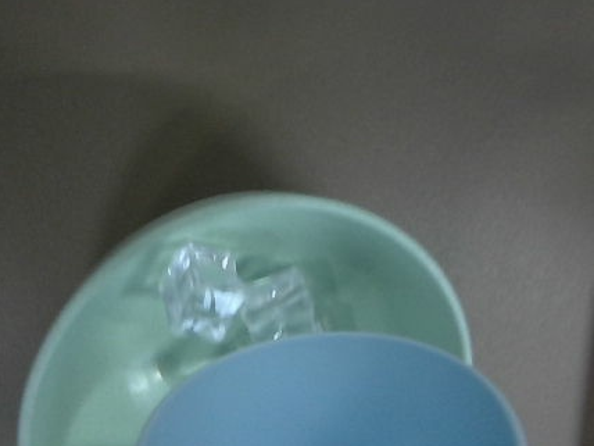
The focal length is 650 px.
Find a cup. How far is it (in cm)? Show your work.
Pixel: (408, 443)
Endpoints: (143, 432), (521, 432)
Apparent span = 521 - 143 = 378 px
Physical span ≈ 9.3 cm
Distance from the camera = focal length · physical span / apparent span = 650 · 9.3 / 378 = 16.0 cm
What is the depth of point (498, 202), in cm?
24.1
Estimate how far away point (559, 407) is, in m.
0.29
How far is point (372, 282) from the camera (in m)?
0.23
